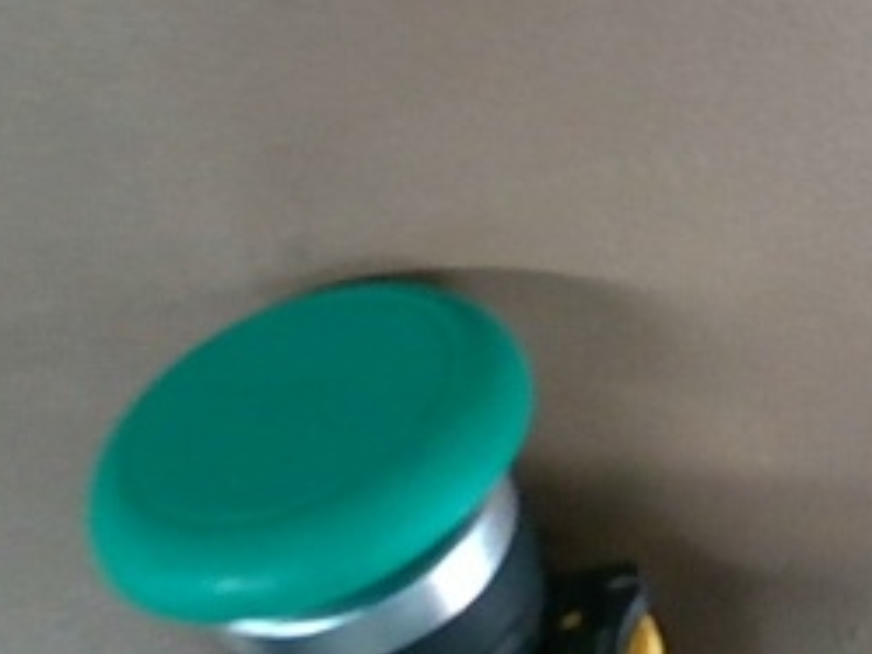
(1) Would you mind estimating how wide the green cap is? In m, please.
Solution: About 0.038 metres
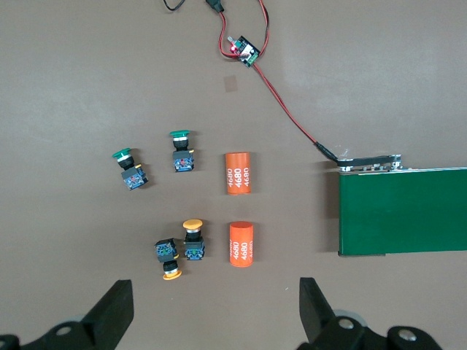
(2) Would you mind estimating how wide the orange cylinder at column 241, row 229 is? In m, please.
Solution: About 0.044 metres
